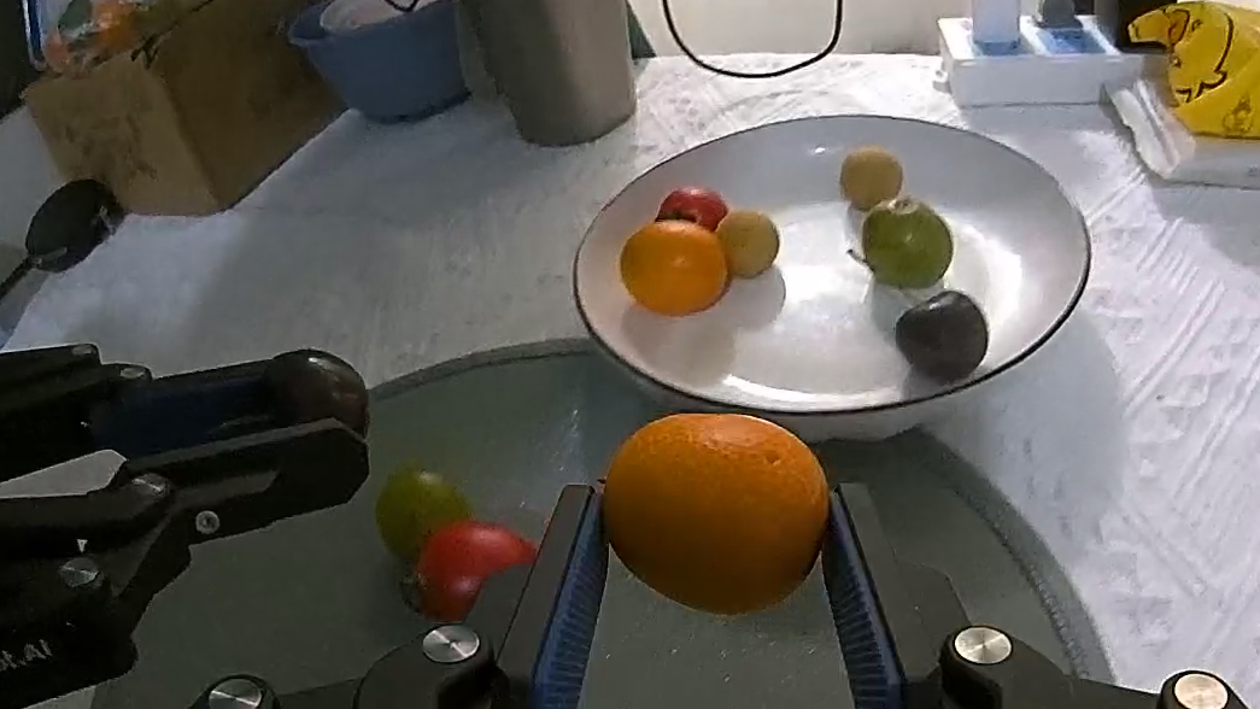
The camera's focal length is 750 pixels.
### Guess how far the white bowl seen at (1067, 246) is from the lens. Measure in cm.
22.7 centimetres

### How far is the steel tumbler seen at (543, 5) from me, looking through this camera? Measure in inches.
13.7 inches

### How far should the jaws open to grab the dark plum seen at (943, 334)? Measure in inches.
1.0 inches

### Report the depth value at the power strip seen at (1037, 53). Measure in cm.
34.4 centimetres

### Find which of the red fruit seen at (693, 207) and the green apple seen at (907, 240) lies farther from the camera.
the red fruit

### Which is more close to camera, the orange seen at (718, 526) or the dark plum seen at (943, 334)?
the orange

